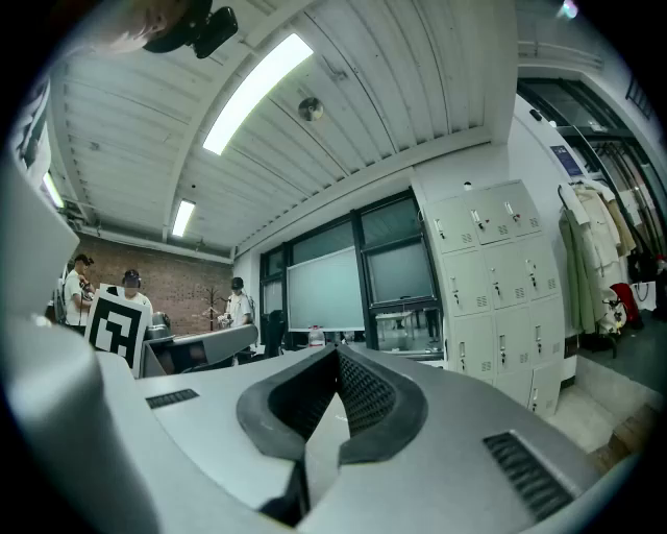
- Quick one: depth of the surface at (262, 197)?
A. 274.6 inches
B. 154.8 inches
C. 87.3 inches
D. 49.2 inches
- C
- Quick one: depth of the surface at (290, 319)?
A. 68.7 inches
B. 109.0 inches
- B
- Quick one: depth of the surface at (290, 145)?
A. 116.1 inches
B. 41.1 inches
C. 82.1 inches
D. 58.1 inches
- D
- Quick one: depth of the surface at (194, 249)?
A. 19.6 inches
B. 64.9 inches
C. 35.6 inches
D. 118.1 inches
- D
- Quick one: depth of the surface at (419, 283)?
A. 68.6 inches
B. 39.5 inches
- A
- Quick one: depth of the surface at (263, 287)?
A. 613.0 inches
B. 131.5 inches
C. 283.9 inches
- B
